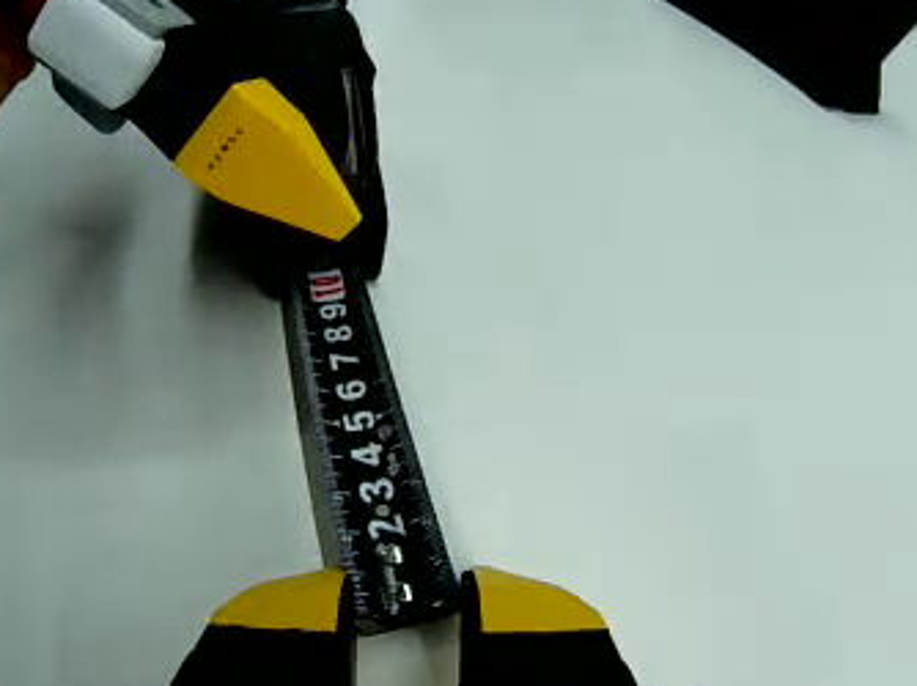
How wide must the gripper open to fit around the tape measure? Reply in plain English.
The tape measure is approximately 25 millimeters in width.
What's the distance from my viewpoint to the tape measure? Reply in plain English.
The camera is separated from the tape measure by 116 millimeters.
